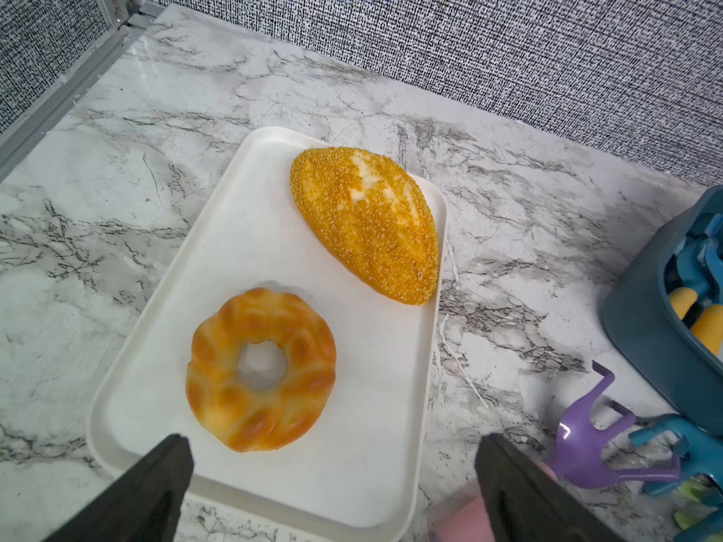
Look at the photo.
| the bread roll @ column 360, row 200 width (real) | 86 mm |
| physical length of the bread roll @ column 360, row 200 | 157 mm |
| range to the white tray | 204 mm |
